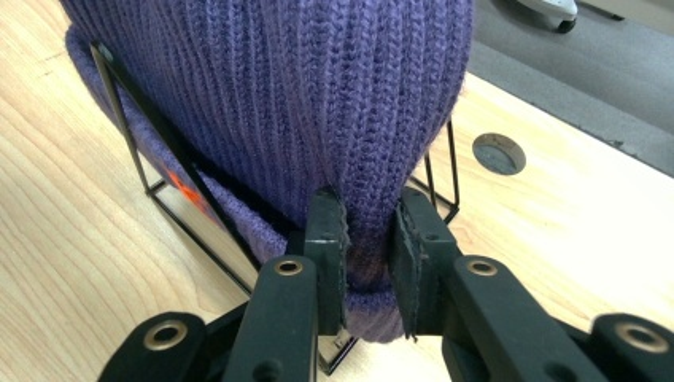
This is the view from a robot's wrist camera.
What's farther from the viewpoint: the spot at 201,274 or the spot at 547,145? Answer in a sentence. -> Of the spot at 201,274 and the spot at 547,145, the one farther from the camera is the spot at 547,145.
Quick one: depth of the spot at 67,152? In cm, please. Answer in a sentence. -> The distance between the lens and the spot at 67,152 is 28.6 centimeters.
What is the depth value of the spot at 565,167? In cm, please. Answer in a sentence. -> Relative to the camera, the spot at 565,167 sits at a depth of 31.3 centimeters.
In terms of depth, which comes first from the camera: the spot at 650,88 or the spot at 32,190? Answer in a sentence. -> Of the spot at 650,88 and the spot at 32,190, the one in front from the camera's view is the spot at 32,190.
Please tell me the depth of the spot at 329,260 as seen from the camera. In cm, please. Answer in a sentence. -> Looking through the camera, the spot at 329,260 is about 7.5 centimeters away.
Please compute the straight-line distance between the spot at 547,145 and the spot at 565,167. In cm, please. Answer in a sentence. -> The spot at 565,167 lies at a distance from the spot at 547,145 of about 2.7 centimeters.
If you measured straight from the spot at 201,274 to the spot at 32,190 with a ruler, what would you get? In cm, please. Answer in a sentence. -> The 3D distance between the spot at 201,274 and the spot at 32,190 comes to 15.5 centimeters.
